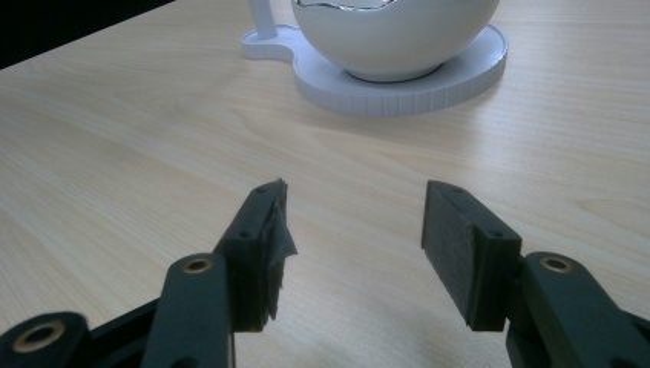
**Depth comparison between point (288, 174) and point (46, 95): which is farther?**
point (46, 95)

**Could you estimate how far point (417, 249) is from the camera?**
0.144 m

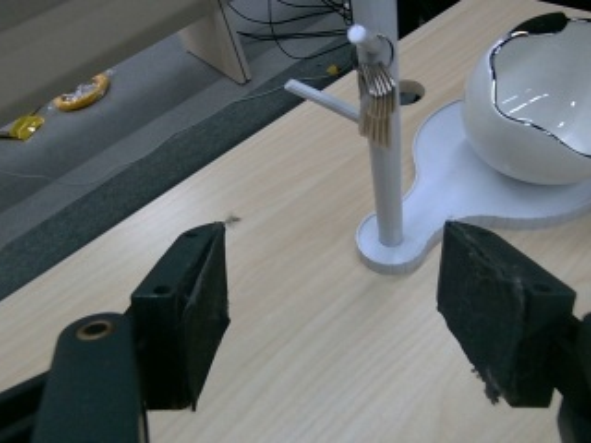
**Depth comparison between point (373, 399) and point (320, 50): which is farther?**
point (320, 50)

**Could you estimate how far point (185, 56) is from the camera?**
1.814 m

